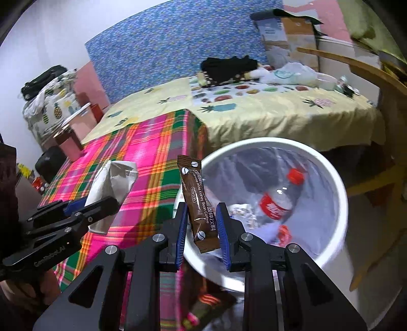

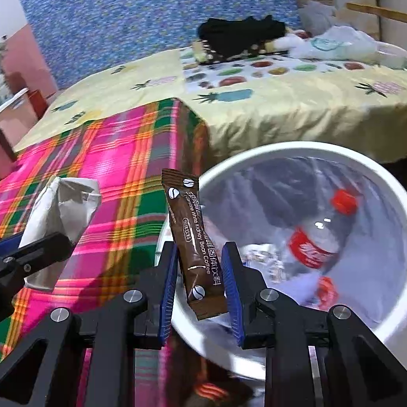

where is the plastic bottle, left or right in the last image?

right

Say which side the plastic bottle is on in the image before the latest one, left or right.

right

